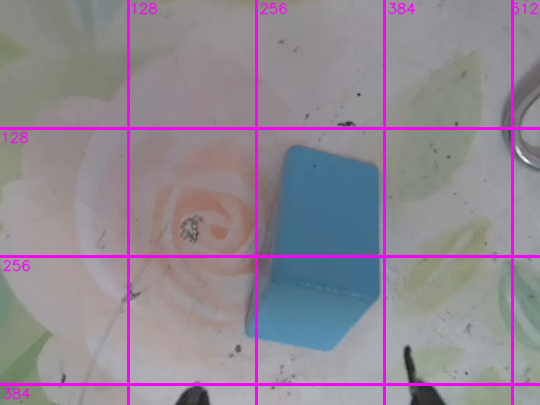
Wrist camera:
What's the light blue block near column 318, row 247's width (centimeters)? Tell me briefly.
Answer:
Approximately 2.9 cm.
